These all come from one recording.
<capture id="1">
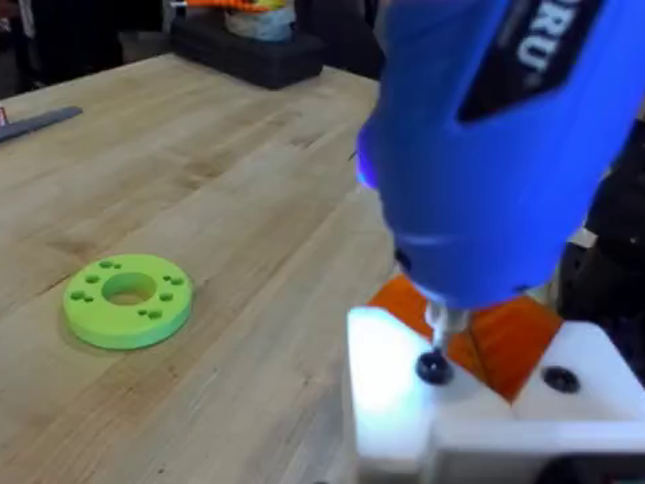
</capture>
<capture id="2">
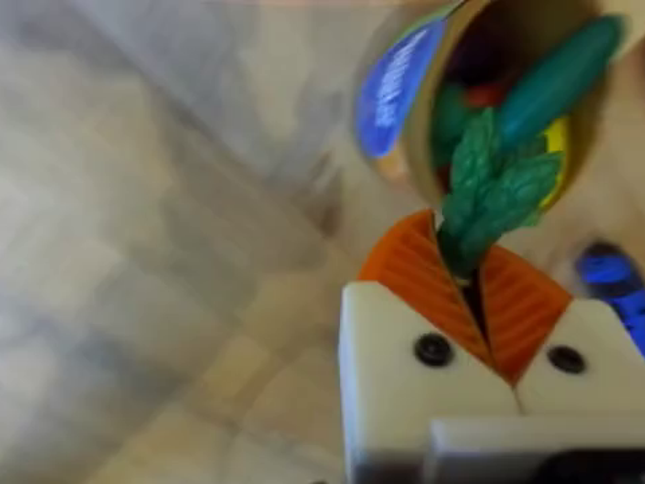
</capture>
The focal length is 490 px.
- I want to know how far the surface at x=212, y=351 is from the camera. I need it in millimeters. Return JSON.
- {"answer_mm": 347}
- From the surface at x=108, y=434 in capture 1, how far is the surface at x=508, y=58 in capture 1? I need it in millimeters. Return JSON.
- {"answer_mm": 297}
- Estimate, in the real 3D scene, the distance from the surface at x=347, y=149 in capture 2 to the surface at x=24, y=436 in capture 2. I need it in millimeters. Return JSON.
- {"answer_mm": 283}
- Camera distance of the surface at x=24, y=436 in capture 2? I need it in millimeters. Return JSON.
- {"answer_mm": 305}
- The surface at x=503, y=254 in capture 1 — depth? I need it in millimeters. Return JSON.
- {"answer_mm": 116}
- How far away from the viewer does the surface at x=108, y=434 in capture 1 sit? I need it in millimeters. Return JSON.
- {"answer_mm": 291}
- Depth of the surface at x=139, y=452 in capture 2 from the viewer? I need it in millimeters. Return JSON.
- {"answer_mm": 337}
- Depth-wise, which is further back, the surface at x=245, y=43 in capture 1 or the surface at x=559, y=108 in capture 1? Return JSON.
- {"answer": "surface at x=245, y=43 in capture 1"}
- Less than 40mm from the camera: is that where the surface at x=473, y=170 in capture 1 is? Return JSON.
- {"answer": false}
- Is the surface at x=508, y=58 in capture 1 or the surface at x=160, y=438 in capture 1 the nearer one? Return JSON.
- {"answer": "surface at x=508, y=58 in capture 1"}
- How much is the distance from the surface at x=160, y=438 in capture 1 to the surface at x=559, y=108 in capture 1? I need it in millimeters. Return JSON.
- {"answer_mm": 285}
